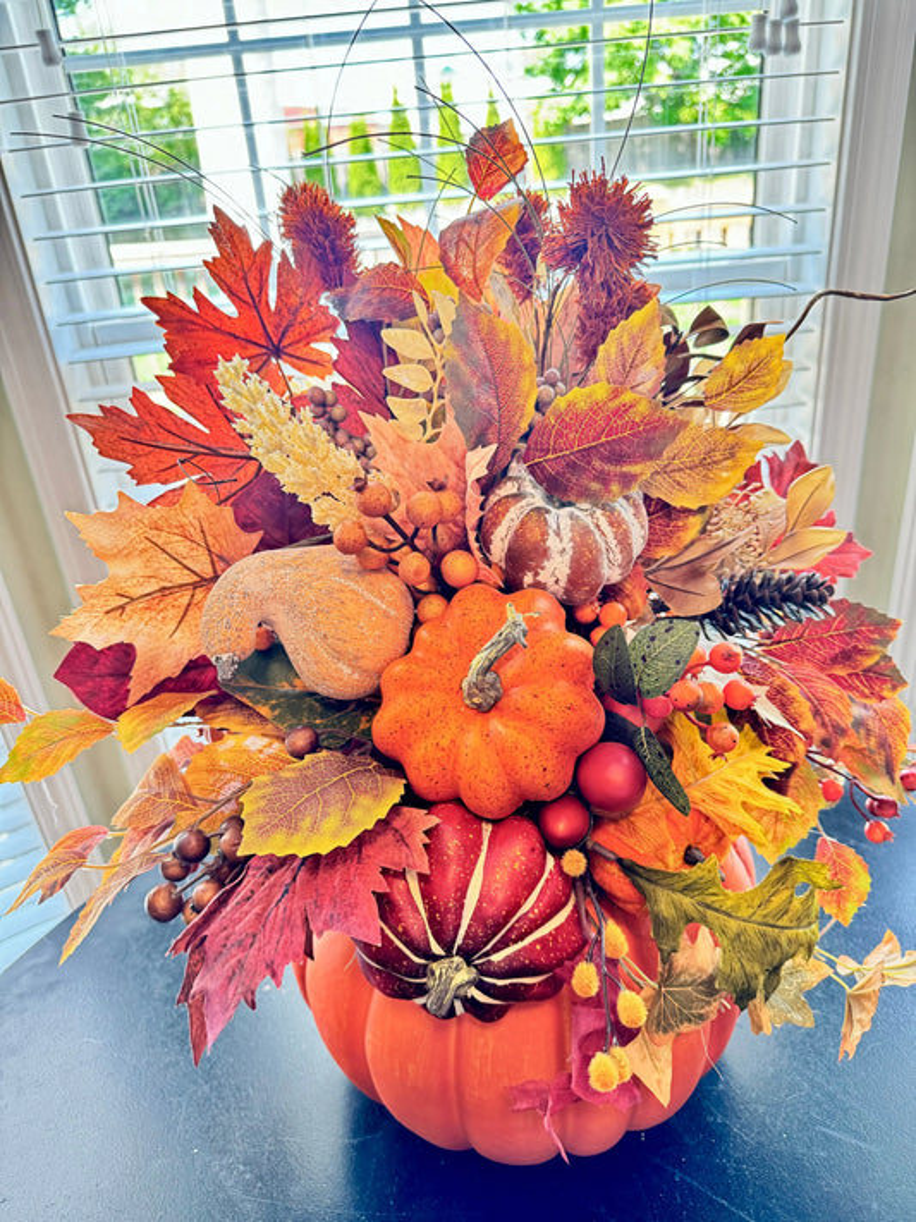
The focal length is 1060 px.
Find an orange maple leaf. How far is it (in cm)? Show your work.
Location: (155, 580)
Edges: (129, 700), (201, 492)
Span in pixels = sqrt((201 - 129)^2 + (700 - 492)^2) = 220 px
Physical span: about 11.2 cm
Distance from the camera = focal length * physical span / span in pixels = 1060 * 11.2 / 220 = 54.0 cm
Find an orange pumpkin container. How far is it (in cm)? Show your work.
Location: (506, 1040)
Edges: (330, 934), (684, 1099)
Span in pixels = sqrt((684 - 330)^2 + (1099 - 934)^2) = 391 px
Physical span: about 19.5 cm
Distance from the camera = focal length * physical span / span in pixels = 1060 * 19.5 / 391 = 52.9 cm
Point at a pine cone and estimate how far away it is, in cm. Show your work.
Location: (769, 600)
Edges: (700, 617), (832, 586)
Span in pixels = sqrt((832 - 700)^2 + (617 - 586)^2) = 136 px
Physical span: about 7.3 cm
Distance from the camera = focal length * physical span / span in pixels = 1060 * 7.3 / 136 = 56.9 cm
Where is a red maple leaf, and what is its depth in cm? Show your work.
Location: (284, 916)
Edges: (177, 999), (428, 813)
Span in pixels = sqrt((428 - 177)^2 + (999 - 813)^2) = 312 px
Physical span: about 14.1 cm
Distance from the camera = focal length * physical span / span in pixels = 1060 * 14.1 / 312 = 47.9 cm
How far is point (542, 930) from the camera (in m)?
0.502
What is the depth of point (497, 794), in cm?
49.8
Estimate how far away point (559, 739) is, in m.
0.497
